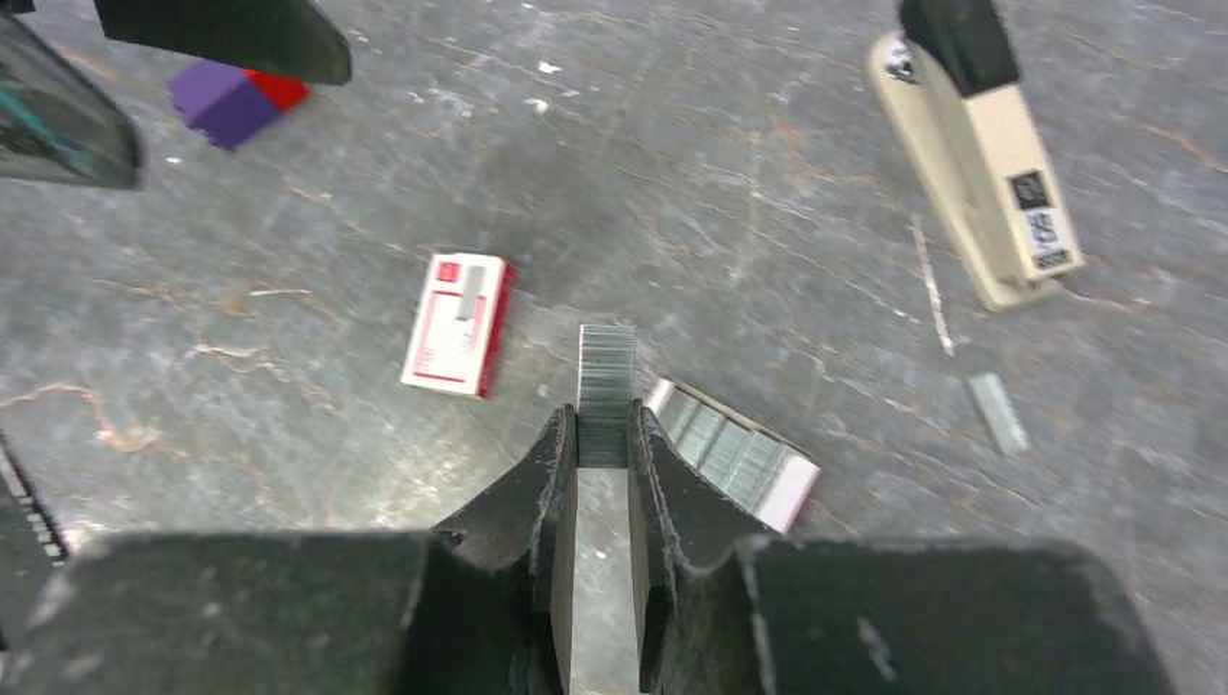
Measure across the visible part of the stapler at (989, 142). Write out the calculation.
True size ≈ 5.2 cm
Edges: (915, 169), (1034, 127)
Size in pixels = √((1034 − 915)² + (169 − 127)²) = 126 px
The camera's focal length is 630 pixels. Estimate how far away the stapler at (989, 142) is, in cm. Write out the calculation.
Depth = focal length × true size / size in pixels = 630 × 5.2 / 126 = 26.0 cm
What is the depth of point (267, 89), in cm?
34.6
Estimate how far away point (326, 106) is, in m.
0.36
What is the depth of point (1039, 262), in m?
0.25
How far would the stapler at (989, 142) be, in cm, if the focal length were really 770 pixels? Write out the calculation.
Depth = focal length × true size / size in pixels = 770 × 5.2 / 126 = 31.8 cm
